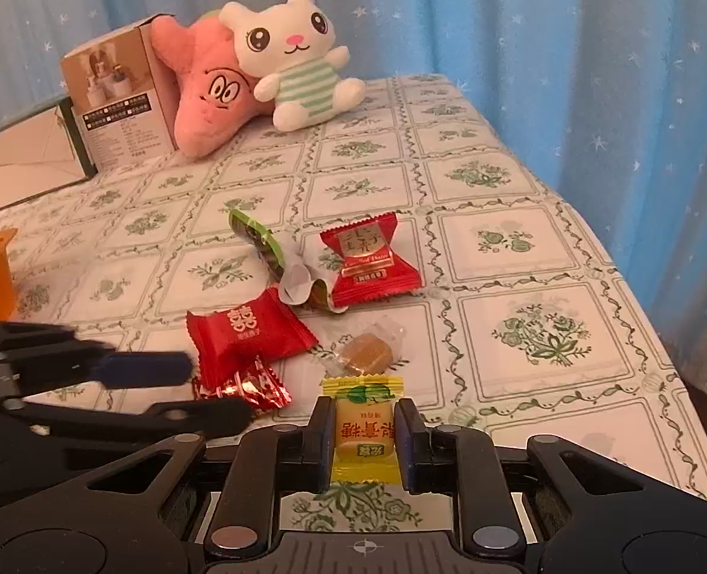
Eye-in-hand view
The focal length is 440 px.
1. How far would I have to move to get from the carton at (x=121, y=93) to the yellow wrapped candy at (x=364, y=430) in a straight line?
0.556 metres
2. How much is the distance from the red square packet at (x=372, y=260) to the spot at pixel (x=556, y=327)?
0.112 metres
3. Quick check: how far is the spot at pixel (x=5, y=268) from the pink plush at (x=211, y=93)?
0.318 metres
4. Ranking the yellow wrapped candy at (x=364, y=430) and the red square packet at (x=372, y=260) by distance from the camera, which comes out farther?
the red square packet
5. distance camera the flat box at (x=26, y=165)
0.517 metres
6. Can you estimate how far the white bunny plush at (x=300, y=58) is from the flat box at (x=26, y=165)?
0.438 metres
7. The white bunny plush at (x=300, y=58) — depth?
0.457 metres
